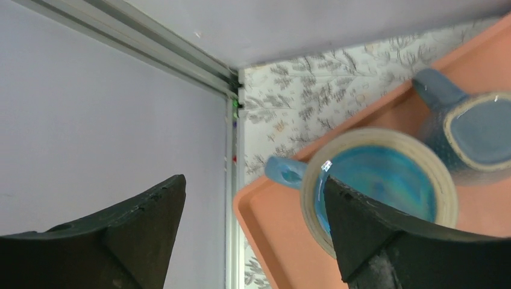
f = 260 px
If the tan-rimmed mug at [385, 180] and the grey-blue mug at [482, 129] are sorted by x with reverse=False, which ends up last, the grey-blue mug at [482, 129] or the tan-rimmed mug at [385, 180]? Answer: the grey-blue mug
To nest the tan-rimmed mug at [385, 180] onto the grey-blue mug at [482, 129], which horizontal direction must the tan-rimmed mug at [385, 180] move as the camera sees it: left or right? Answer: right
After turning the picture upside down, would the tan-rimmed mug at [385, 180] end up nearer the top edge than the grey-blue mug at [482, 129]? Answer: yes
